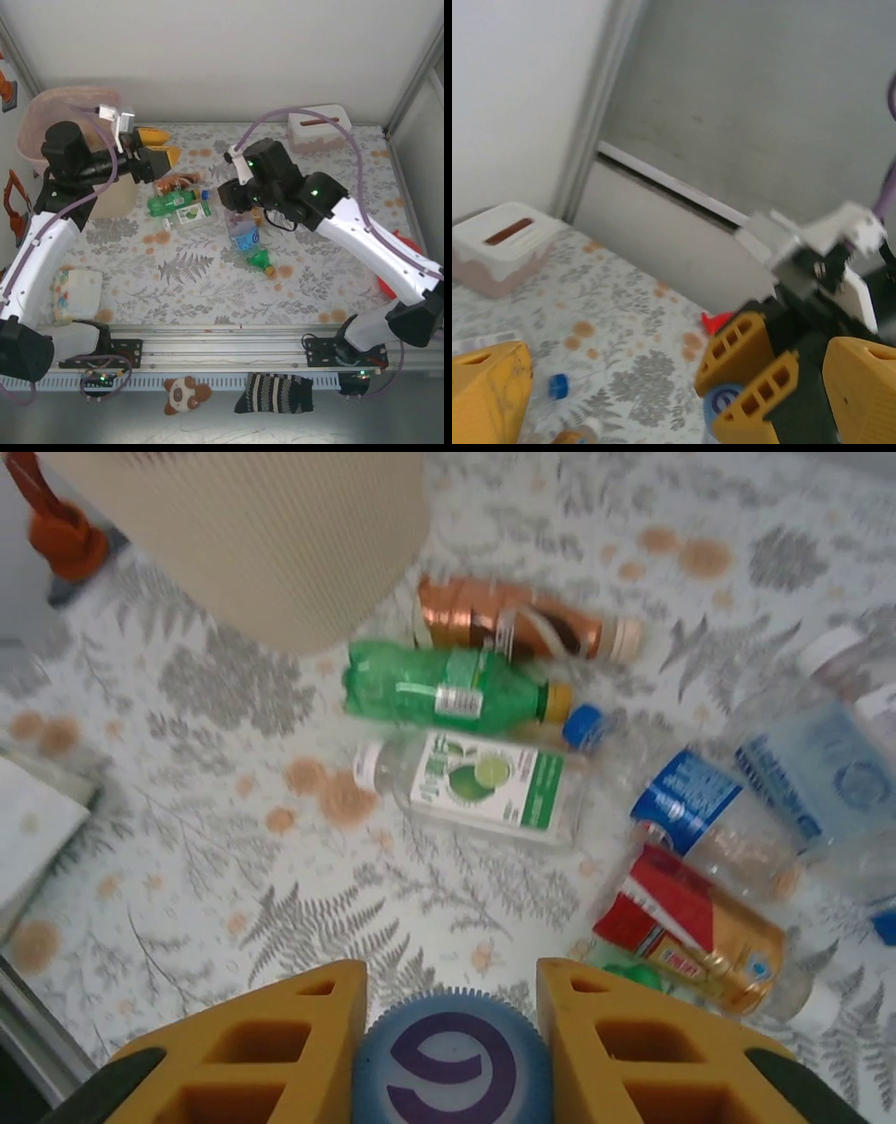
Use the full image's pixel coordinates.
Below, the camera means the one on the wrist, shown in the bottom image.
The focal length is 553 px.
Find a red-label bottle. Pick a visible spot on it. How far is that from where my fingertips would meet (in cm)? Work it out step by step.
Where the fingertips would meet: pixel (452, 987), depth ≈ 9.4 cm
Red-label bottle: pixel (701, 936), depth ≈ 29.1 cm
Forward = object depth − fingertip depth = 29.1 − 9.4 = 19.7 cm
Right of the fingertips ≈ 13.3 cm
Down from the fingertips ≈ 4.5 cm
Distance = √(forward² + right² + down²) = √(19.7² + 13.3² + 4.5²) = 24.2 cm
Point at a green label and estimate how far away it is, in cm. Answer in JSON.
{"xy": [484, 781], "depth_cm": 36.2}
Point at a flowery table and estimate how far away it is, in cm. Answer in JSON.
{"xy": [182, 872], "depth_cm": 42.0}
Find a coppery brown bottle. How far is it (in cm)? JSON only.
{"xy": [511, 622], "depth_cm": 38.9}
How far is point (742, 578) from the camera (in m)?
0.428
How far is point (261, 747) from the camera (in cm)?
44.6
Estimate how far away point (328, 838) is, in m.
0.410
